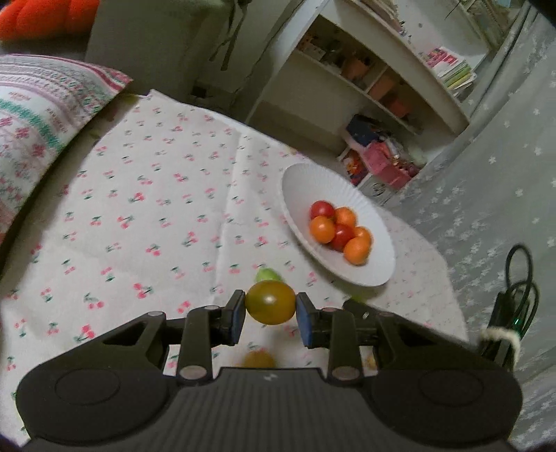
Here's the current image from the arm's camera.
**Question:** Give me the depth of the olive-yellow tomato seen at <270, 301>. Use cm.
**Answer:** 14.2

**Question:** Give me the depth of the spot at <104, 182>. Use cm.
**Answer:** 23.7

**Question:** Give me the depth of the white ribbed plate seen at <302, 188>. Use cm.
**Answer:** 37.0

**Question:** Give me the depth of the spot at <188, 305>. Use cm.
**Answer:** 21.7

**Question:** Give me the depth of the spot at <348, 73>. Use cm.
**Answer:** 102.2

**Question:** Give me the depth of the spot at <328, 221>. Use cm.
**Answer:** 32.6

